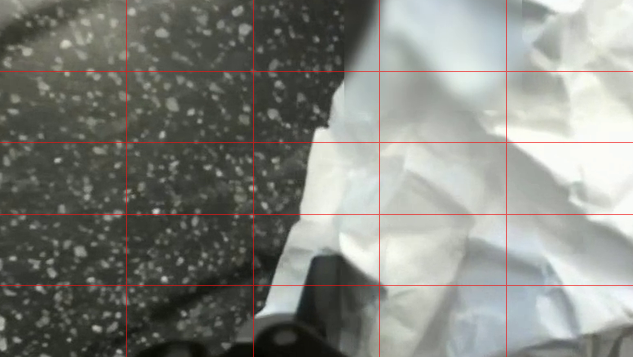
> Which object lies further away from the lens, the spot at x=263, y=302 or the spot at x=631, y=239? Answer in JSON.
{"answer": "spot at x=263, y=302"}
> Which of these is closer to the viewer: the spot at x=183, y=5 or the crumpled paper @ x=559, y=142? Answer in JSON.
{"answer": "crumpled paper @ x=559, y=142"}
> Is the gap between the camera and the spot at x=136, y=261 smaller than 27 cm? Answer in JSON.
{"answer": true}
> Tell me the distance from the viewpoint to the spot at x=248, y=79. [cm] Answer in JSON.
{"answer_cm": 16.1}
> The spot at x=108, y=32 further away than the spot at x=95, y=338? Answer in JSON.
{"answer": false}
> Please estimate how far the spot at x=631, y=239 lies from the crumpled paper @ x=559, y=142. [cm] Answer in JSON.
{"answer_cm": 2.5}
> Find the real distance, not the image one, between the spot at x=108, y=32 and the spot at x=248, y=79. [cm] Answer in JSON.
{"answer_cm": 3.6}
